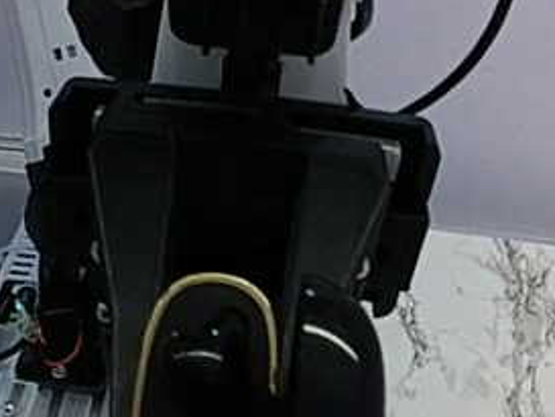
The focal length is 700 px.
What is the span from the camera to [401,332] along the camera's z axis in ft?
1.888

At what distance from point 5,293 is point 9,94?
247 mm

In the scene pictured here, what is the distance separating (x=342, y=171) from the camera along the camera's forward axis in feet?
0.510

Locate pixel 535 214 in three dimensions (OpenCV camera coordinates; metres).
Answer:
(0.294, 0.006, 0.763)

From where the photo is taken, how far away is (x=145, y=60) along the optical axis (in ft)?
0.898

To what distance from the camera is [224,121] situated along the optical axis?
0.166 metres

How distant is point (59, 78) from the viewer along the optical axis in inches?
17.28

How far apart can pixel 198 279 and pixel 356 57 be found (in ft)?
1.868

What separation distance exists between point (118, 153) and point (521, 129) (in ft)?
2.041

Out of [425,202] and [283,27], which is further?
[425,202]

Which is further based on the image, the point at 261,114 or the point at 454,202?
the point at 454,202

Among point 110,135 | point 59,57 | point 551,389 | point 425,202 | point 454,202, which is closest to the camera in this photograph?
point 110,135

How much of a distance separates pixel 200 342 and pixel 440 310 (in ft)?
1.717

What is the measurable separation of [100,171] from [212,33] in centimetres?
3.9

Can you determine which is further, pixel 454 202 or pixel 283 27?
pixel 454 202

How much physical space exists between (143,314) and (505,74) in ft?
1.995

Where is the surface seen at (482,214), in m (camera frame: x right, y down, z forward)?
(0.230, 0.006, 0.763)

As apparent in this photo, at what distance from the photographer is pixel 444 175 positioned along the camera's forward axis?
0.739 metres

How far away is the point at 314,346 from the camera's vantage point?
0.101 metres

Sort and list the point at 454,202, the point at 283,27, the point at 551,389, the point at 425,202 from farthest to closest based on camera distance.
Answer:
the point at 454,202, the point at 551,389, the point at 425,202, the point at 283,27

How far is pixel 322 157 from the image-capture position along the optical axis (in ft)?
0.517

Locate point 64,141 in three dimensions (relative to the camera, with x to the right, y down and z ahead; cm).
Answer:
(-5.4, -1.7, 17.3)

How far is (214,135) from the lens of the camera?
0.161 metres
